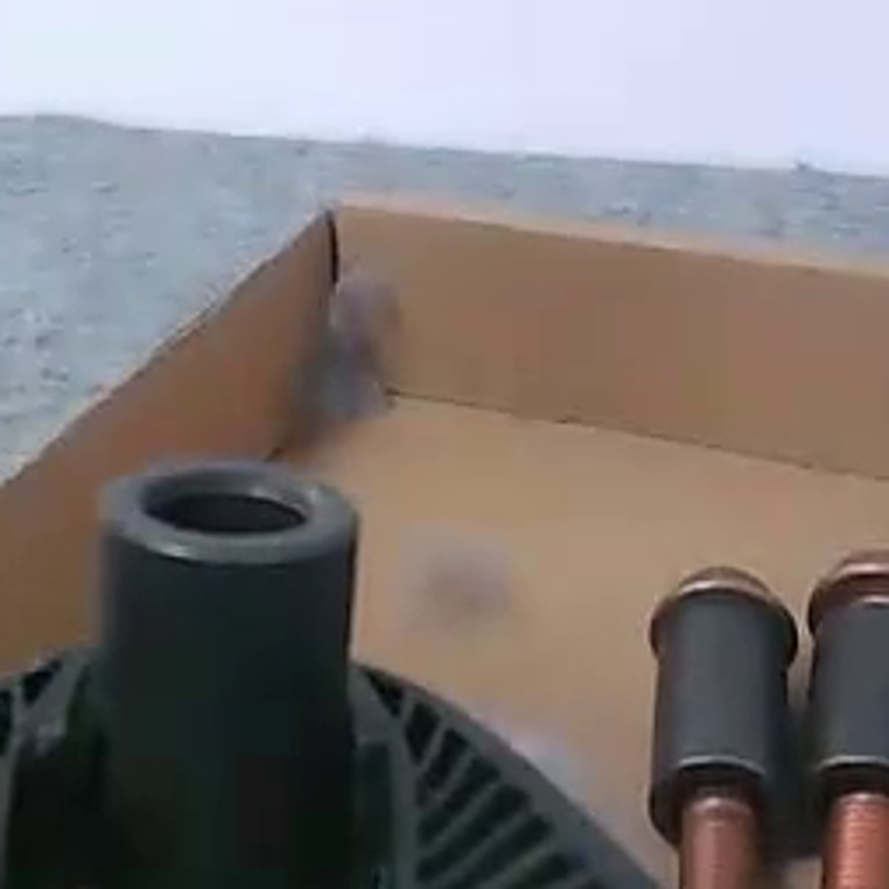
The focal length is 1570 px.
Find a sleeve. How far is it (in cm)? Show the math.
Pixel: (222, 712)
Endpoints: (102, 729), (350, 732)
Apparent span = sqrt((350 - 102)**2 + (732 - 729)**2) = 248 px
Real span ~ 1.8 cm
Depth = focal length * real span / apparent span = 1570 * 1.8 / 248 = 11.4 cm
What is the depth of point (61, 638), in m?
0.24
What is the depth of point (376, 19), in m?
0.43
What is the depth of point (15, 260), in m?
0.39
